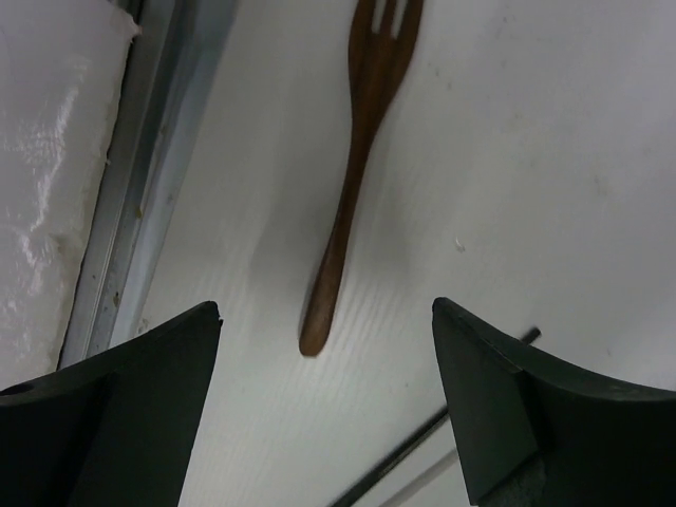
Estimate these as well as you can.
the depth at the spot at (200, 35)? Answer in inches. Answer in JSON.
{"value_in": 5.7}
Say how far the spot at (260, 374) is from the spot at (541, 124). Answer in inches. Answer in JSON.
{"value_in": 6.3}
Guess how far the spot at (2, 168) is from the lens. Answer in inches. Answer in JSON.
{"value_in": 5.9}
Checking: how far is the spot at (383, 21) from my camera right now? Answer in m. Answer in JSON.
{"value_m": 0.147}
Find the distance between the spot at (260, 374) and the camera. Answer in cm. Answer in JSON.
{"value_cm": 19.1}
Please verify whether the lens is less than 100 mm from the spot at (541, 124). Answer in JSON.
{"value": false}
